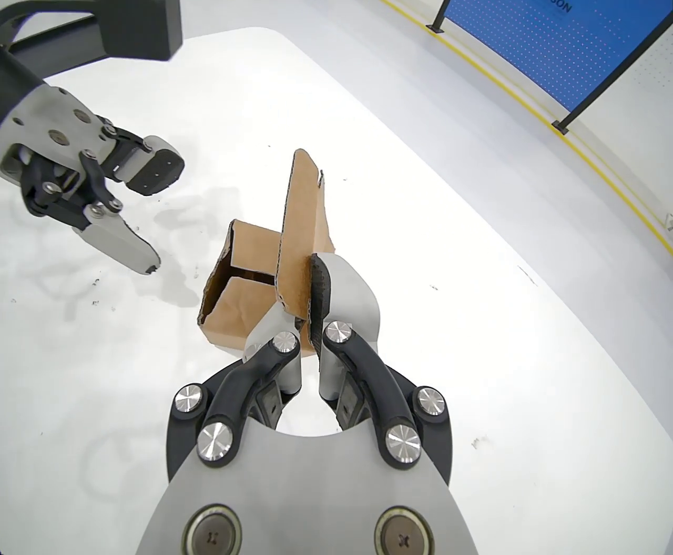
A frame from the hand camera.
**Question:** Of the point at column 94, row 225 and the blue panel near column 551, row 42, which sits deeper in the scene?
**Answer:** The blue panel near column 551, row 42.

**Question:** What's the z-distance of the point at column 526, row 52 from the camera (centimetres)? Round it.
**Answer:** Approx. 177 centimetres.

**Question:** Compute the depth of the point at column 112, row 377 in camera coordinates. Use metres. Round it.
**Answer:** Approx. 0.21 metres.

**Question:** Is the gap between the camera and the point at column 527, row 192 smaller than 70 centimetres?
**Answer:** No.

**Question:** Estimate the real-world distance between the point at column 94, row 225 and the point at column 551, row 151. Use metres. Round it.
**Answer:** Approx. 2.48 metres.

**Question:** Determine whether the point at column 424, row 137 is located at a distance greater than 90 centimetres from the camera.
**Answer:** Yes.

